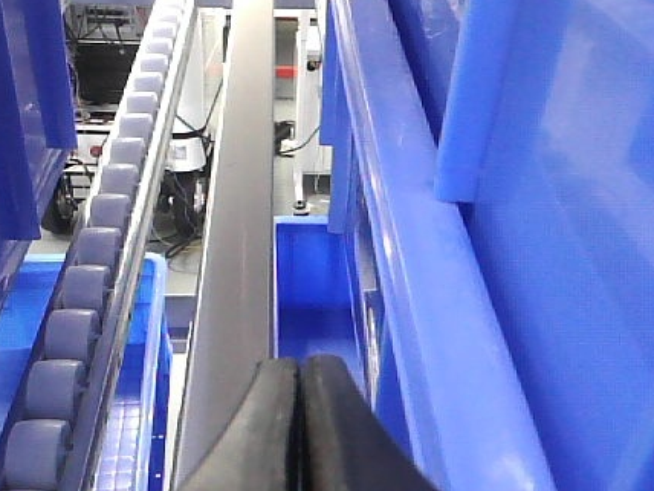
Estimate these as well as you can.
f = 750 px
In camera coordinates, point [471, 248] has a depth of 18.1 centimetres.
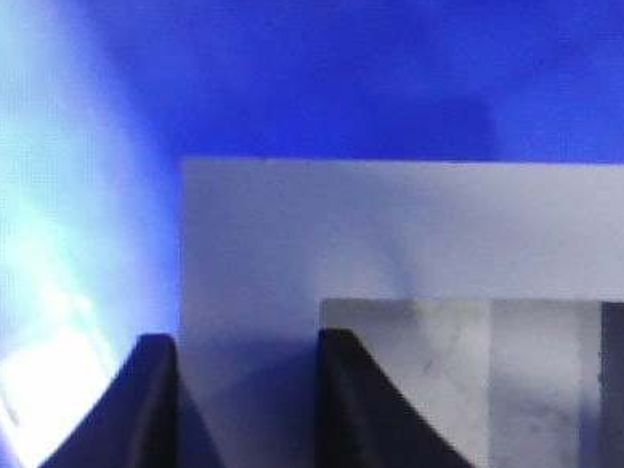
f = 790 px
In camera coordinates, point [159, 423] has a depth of 9.6 centimetres.
